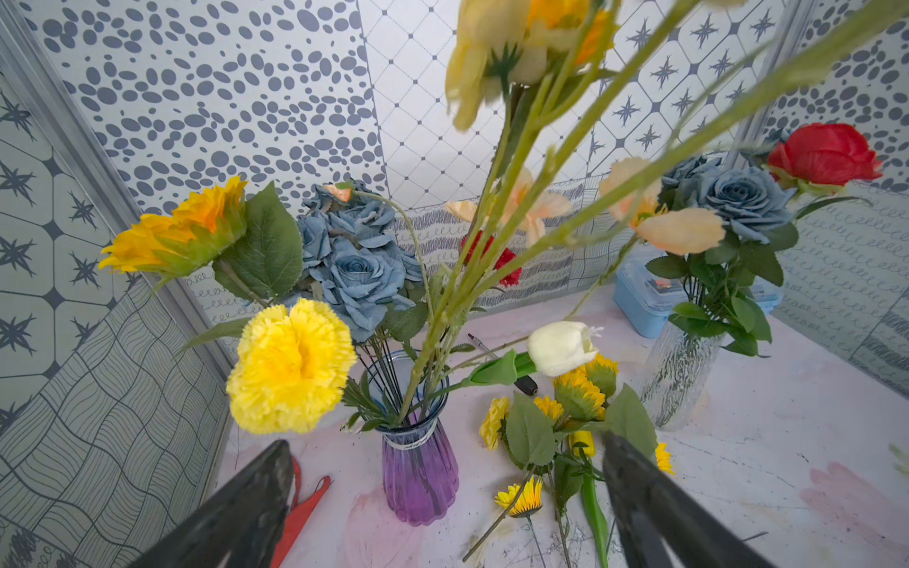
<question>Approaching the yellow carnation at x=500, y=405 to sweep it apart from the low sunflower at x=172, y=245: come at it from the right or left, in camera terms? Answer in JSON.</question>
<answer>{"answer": "left"}</answer>
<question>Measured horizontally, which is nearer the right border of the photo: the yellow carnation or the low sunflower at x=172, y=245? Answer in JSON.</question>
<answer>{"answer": "the yellow carnation"}</answer>
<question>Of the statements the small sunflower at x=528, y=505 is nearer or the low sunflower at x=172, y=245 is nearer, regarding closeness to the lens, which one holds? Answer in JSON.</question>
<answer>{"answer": "the low sunflower is nearer"}</answer>
